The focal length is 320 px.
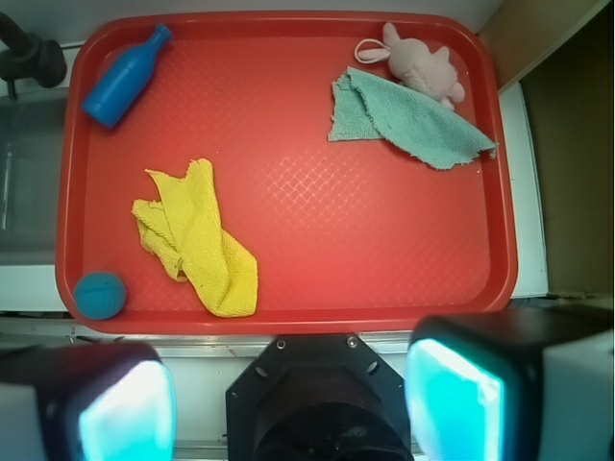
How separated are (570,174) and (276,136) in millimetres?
276

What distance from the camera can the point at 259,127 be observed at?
0.303 metres

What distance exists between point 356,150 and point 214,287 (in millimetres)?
182

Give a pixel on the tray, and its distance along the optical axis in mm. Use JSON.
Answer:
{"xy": [317, 240], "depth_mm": 295}

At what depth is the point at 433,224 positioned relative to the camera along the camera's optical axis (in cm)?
29.8

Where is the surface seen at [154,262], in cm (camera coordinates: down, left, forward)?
(2.5, 12.6, 28.8)

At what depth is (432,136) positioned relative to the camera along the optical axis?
29.9cm

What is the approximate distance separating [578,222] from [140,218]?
1.281 ft

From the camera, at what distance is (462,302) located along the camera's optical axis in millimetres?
293

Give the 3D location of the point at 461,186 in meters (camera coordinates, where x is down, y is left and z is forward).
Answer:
(-0.047, -0.164, 0.302)

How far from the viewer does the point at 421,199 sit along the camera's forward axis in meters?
0.300

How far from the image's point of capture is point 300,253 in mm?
293

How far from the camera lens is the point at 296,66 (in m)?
0.308

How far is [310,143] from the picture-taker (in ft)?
0.991

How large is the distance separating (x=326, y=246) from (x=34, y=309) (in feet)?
0.953
